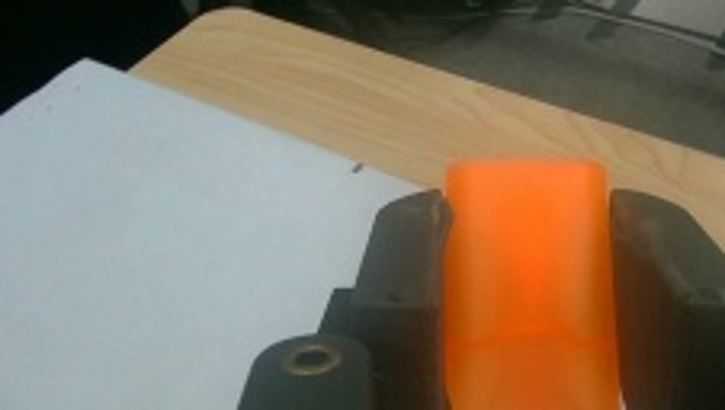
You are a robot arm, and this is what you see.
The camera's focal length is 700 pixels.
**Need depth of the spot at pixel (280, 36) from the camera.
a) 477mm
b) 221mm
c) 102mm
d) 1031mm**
a

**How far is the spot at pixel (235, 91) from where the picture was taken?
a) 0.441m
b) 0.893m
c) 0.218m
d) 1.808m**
a

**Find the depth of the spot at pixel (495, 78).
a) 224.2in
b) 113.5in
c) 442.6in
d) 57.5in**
d

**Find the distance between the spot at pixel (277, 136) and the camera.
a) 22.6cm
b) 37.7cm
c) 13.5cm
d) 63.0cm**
b

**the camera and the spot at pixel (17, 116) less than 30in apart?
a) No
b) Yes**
b

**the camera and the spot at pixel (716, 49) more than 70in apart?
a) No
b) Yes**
a

